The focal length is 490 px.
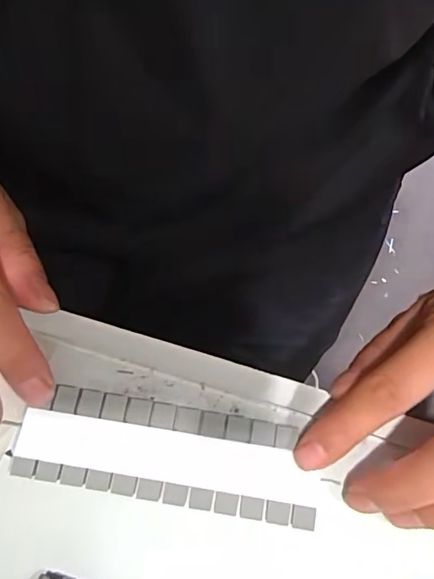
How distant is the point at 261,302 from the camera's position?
39.0 cm

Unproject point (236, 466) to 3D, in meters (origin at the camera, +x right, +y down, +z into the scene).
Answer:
(0.008, 0.074, 0.201)

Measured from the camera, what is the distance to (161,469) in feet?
0.653

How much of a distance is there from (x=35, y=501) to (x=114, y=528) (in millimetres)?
35

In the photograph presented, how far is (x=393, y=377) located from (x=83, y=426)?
0.127m

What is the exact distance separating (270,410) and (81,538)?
9.3 centimetres

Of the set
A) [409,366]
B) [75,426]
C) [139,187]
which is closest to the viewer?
[409,366]

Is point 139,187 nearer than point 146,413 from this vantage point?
No

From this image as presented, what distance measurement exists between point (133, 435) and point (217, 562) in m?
0.061

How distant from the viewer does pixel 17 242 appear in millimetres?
227

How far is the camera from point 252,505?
0.643 ft

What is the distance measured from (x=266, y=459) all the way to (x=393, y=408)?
0.184 feet

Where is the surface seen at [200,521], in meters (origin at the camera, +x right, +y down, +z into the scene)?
(-0.007, 0.093, 0.193)

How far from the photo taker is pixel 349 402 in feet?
0.630

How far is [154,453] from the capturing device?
201 millimetres

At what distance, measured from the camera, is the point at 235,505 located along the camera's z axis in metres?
0.196

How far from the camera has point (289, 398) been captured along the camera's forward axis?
21.7 centimetres

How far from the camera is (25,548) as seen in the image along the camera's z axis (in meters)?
0.195

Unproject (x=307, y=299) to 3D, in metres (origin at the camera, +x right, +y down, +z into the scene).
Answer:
(0.075, 0.008, 0.406)

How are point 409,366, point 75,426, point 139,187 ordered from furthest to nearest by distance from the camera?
point 139,187
point 75,426
point 409,366

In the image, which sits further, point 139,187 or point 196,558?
point 139,187
